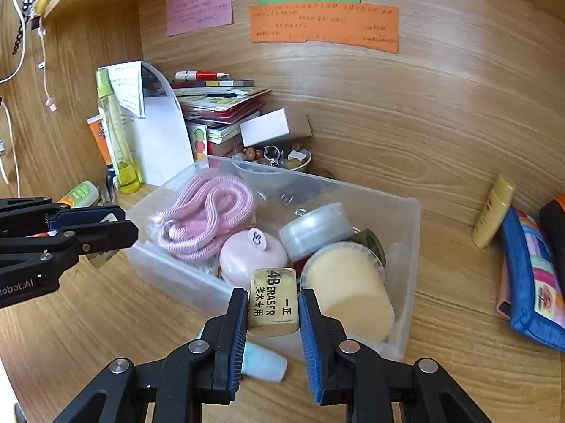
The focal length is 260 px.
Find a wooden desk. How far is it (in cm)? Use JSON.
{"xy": [464, 353], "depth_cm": 17.4}
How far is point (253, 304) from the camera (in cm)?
11.8
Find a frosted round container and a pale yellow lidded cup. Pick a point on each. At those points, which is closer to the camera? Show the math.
Frosted round container: at (314, 229), depth ≈ 20.5 cm
Pale yellow lidded cup: at (348, 286), depth ≈ 15.3 cm
Depths: 15.3 < 20.5
Closer: pale yellow lidded cup
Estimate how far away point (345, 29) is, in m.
0.242
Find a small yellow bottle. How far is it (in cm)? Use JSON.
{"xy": [494, 210], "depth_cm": 23.3}
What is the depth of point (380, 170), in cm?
33.9
